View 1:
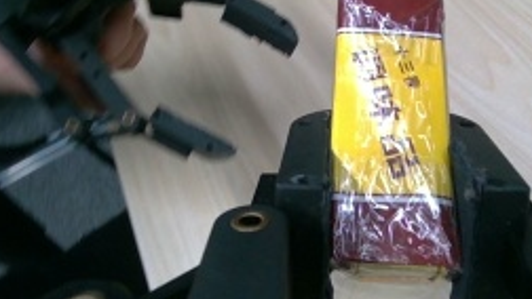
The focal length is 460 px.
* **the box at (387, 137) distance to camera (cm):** 8.7
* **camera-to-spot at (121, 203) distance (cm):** 117.4
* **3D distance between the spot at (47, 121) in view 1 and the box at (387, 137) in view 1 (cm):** 147.5
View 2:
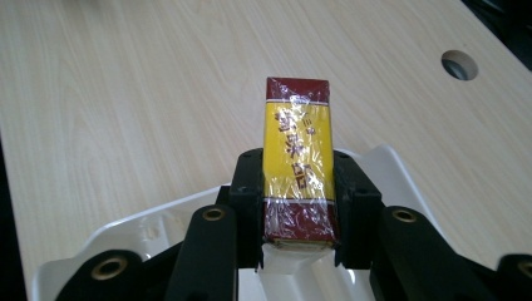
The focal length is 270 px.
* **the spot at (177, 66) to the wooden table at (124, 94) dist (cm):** 6.6
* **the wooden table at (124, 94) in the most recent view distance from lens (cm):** 29.6
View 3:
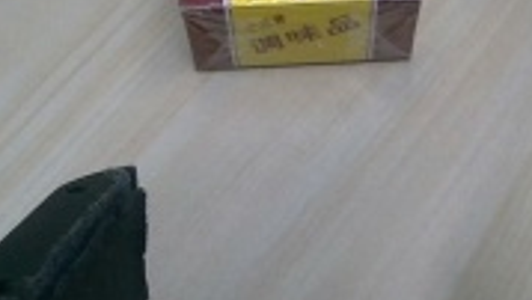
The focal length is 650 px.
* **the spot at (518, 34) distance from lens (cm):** 17.8
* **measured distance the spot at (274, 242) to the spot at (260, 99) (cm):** 4.1
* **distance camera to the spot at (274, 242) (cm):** 15.1
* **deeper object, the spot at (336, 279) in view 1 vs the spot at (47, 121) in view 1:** spot at (47, 121) in view 1
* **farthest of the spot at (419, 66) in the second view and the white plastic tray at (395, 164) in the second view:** spot at (419, 66) in the second view
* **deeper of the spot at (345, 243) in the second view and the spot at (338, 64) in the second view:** spot at (338, 64) in the second view
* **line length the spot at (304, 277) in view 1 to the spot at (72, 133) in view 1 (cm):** 15.5
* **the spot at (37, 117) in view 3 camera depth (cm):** 17.5
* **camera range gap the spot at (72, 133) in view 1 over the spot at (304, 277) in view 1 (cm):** 12.6
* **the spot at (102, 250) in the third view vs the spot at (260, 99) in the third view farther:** spot at (260, 99) in the third view
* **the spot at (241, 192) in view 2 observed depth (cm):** 7.6
